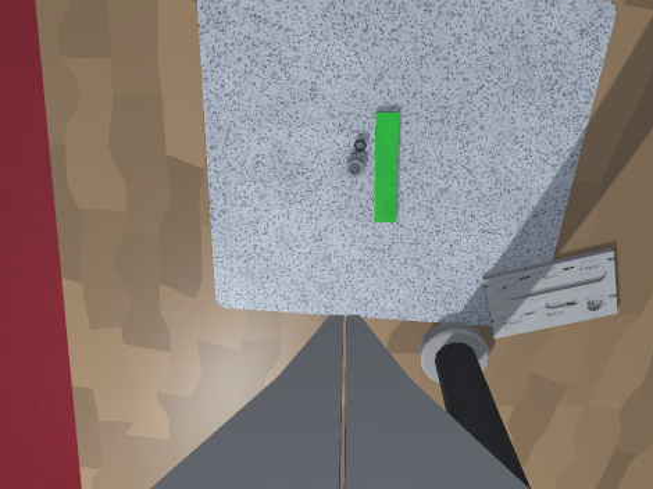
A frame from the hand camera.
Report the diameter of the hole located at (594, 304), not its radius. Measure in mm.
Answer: Around 20 millimeters.
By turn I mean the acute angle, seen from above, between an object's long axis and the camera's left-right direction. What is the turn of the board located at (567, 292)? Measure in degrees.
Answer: Around 17 deg.
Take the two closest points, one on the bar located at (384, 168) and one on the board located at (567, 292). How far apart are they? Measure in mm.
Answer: Around 133 millimeters.
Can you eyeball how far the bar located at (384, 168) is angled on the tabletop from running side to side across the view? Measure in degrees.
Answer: Around 88 deg.
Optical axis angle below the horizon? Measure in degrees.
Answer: Around 66 deg.
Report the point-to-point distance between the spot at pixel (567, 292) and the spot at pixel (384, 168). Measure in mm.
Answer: Around 278 millimeters.
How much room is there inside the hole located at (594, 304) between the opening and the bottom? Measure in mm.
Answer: Around 7 millimeters.
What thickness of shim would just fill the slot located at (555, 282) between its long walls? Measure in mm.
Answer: Around 24 millimeters.
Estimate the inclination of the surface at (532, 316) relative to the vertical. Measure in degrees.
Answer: Around 90 deg.
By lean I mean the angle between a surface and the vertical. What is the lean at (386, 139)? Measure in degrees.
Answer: Around 90 deg.
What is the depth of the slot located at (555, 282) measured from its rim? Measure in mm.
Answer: Around 5 millimeters.
